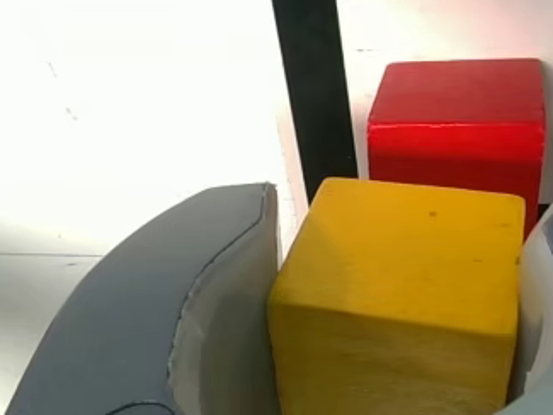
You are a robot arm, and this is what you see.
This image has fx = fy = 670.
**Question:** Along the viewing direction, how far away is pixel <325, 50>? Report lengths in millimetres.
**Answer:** 192 millimetres

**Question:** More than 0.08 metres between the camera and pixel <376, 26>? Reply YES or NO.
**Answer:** YES

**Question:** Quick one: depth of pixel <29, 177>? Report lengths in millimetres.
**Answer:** 248 millimetres

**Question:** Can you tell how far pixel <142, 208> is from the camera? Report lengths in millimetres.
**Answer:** 243 millimetres

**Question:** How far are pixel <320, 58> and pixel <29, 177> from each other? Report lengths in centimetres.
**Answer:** 12.2 centimetres

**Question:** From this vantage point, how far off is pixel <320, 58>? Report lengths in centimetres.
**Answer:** 19.4 centimetres

